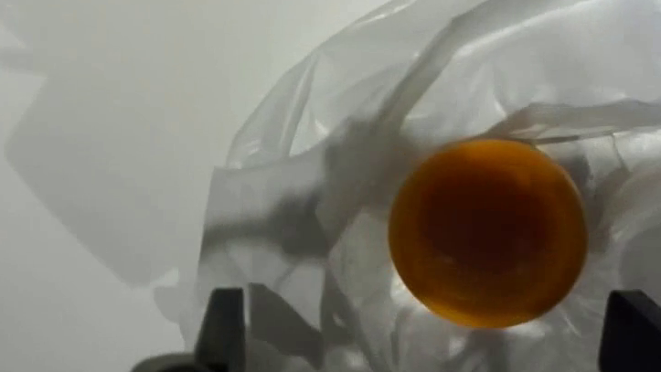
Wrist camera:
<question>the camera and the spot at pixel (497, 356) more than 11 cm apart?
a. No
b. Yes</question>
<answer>b</answer>
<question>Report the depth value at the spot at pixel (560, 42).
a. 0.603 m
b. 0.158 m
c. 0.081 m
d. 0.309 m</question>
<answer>b</answer>
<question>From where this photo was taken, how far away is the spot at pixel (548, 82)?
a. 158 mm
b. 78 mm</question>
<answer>a</answer>
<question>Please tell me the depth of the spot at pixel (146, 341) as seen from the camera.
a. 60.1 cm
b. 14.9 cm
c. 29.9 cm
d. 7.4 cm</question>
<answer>c</answer>
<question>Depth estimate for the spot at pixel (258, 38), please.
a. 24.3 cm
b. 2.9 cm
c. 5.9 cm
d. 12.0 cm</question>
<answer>a</answer>
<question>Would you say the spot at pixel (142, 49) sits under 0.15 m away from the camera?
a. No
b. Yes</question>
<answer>a</answer>
